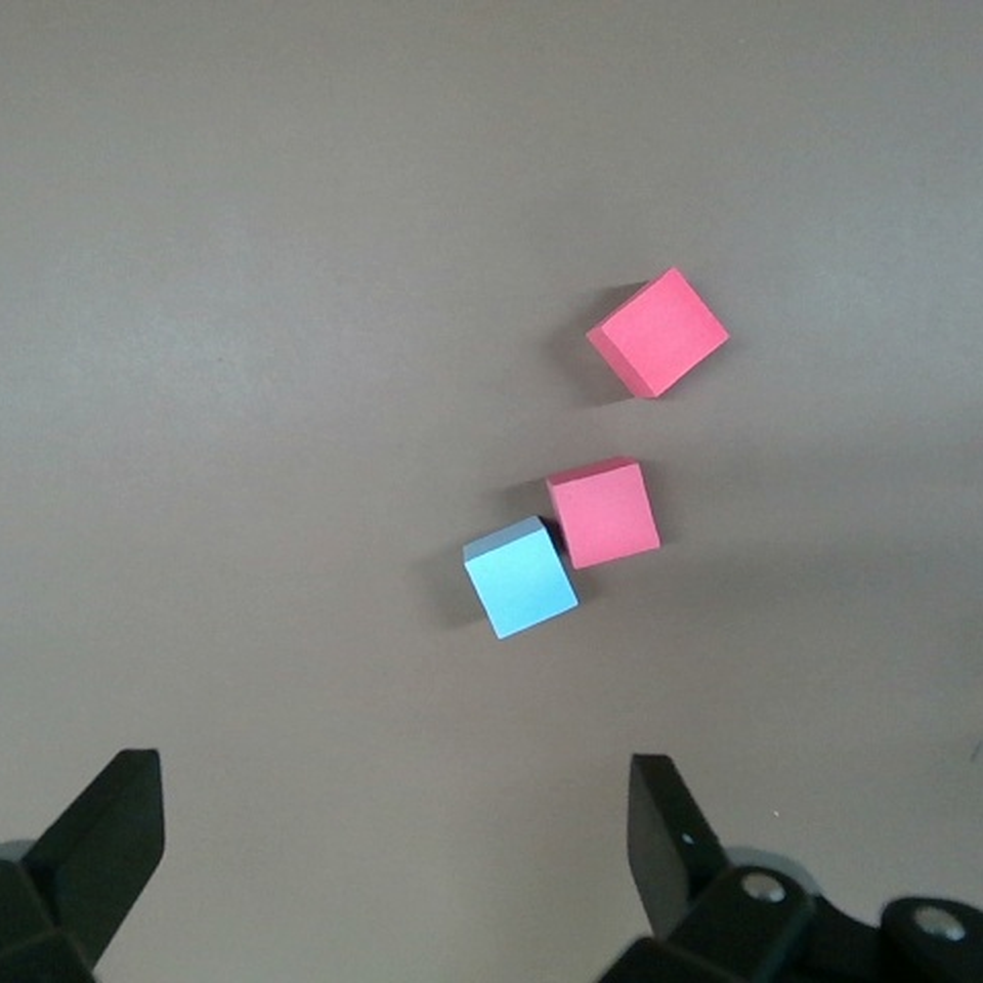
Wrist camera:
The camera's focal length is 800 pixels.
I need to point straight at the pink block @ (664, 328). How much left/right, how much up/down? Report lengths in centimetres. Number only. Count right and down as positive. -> [15, -14]
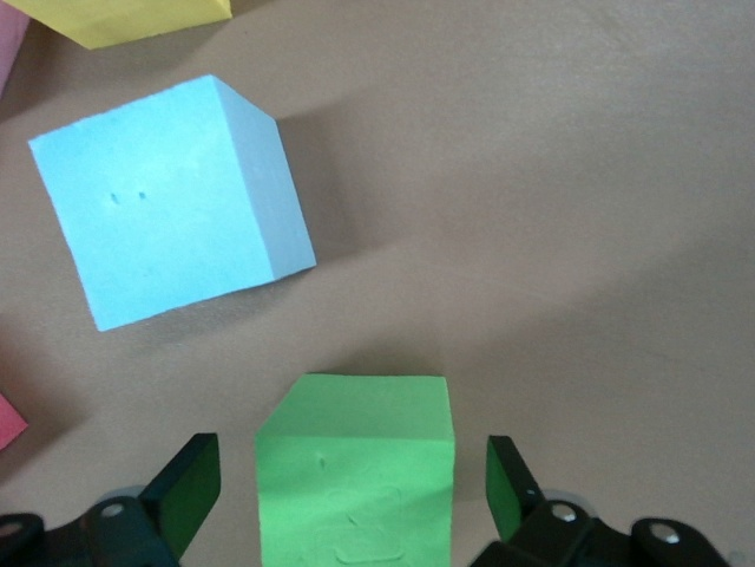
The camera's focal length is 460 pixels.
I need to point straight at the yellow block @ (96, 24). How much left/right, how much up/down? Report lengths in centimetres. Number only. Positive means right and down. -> [-10, -16]
